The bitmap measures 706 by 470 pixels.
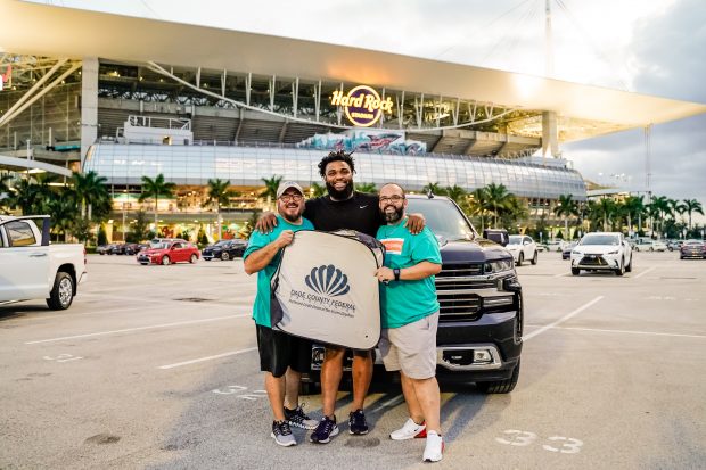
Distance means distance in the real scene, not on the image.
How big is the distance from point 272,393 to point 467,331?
1.69m

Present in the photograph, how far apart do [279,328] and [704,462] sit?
3011 millimetres

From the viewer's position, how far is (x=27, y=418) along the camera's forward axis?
498cm

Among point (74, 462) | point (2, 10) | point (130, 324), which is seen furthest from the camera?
point (2, 10)

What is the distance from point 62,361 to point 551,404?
232 inches

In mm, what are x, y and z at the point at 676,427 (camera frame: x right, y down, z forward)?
(2574, 1529, 4660)

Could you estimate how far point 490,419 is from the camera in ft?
16.1

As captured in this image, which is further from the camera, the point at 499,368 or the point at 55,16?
the point at 55,16

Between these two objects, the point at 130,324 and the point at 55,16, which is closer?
the point at 130,324

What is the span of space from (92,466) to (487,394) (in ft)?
11.6

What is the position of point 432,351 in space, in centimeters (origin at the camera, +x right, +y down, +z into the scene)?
(57, 84, 425)

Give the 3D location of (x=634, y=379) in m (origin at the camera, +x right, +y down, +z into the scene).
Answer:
(3.04, 1.56, 6.32)

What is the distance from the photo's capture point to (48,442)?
4371 mm

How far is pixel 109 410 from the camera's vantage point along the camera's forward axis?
5.24 metres

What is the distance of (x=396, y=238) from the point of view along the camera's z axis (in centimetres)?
426

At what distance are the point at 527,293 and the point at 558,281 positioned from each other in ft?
16.0

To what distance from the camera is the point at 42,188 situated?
221 ft

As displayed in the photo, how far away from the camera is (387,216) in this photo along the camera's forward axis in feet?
14.2

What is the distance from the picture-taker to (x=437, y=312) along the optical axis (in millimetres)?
4316

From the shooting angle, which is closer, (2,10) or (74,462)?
(74,462)

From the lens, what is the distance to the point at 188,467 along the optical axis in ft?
12.6

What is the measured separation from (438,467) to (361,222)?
1.83 metres

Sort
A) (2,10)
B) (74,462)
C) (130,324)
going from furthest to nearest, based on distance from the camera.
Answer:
1. (2,10)
2. (130,324)
3. (74,462)
